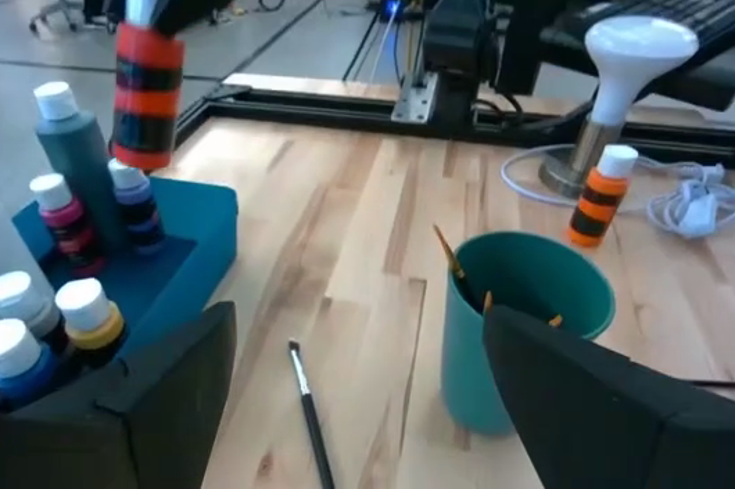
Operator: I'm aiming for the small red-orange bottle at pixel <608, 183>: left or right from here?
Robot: right
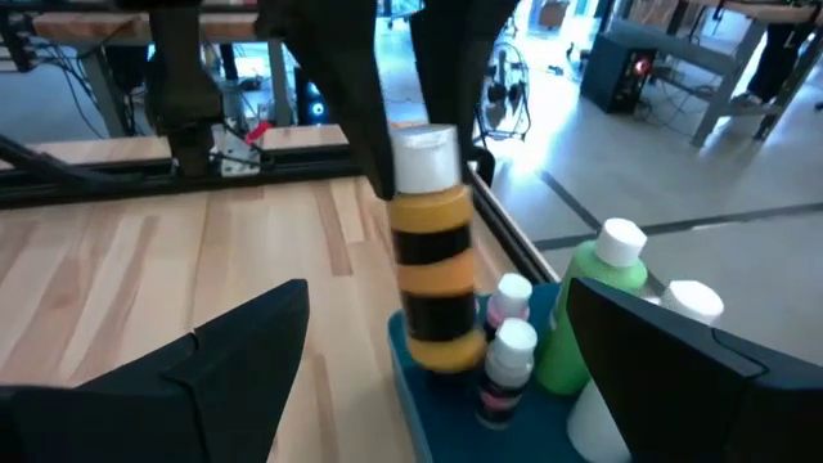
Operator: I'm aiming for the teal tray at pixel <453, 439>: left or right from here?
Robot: right
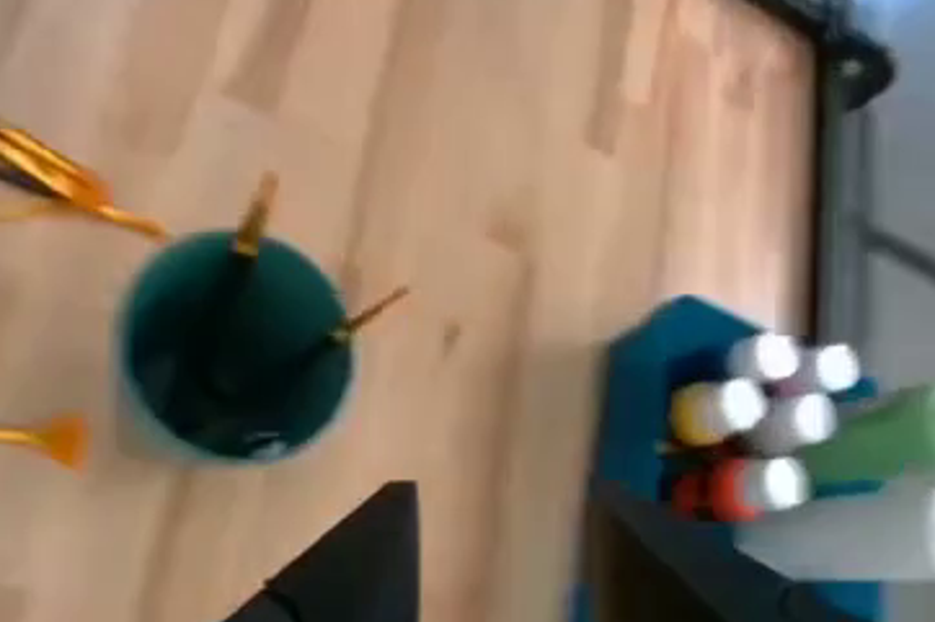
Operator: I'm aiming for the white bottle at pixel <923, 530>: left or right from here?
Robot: right
